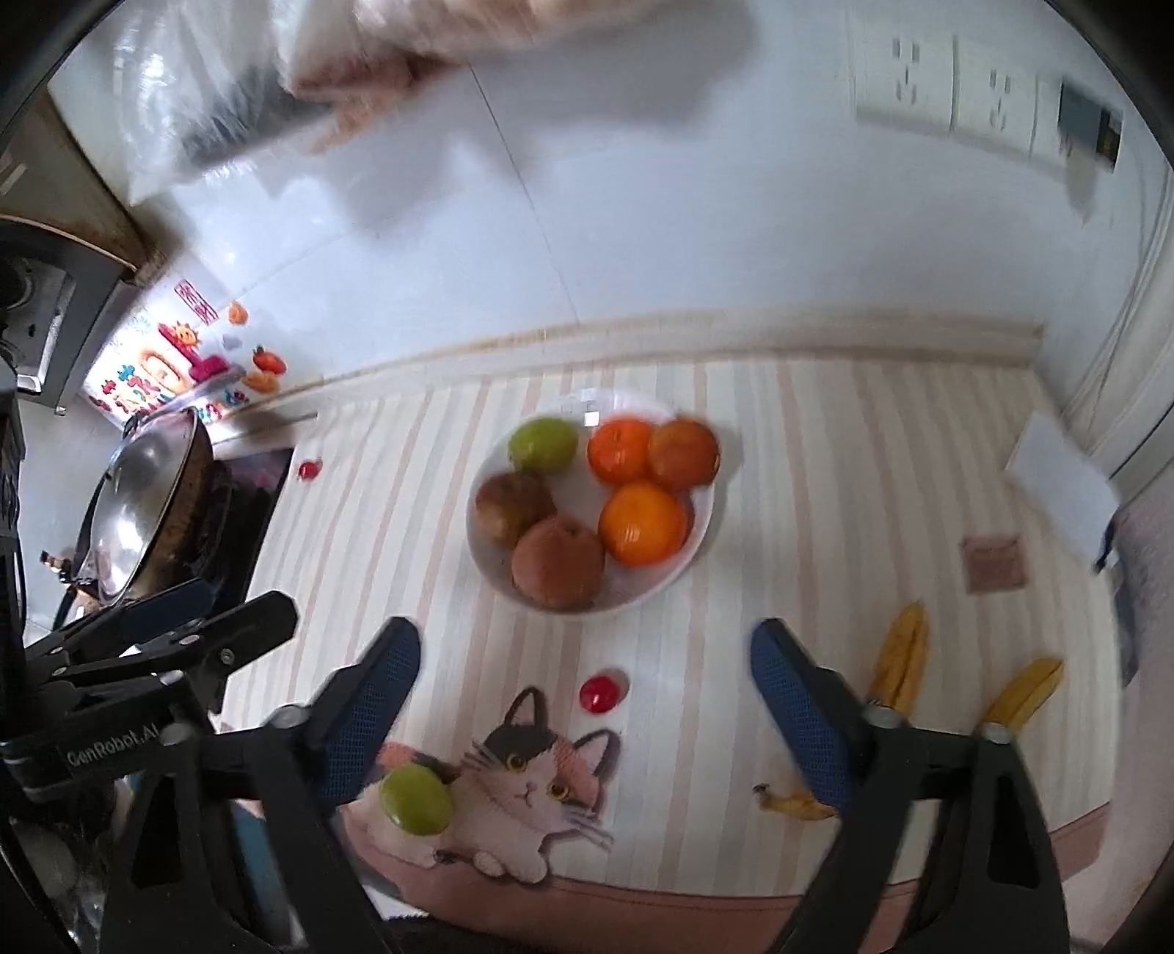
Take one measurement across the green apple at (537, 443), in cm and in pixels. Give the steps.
Actual size ≈ 6.0 cm
Edge pixels: (508, 438), (577, 450)
Size in pixels = √((577 − 508)² + (450 − 438)²) = 70 px
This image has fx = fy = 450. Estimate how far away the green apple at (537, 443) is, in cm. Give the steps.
Distance = focal length × actual size ÷ size in pixels = 450 × 6.0 ÷ 70 = 38.6 cm
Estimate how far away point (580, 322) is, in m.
0.441
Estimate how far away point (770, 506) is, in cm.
35.1
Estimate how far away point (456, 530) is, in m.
0.425
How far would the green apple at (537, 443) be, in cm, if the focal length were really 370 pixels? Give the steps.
Distance = focal length × actual size ÷ size in pixels = 370 × 6.0 ÷ 70 = 31.7 cm
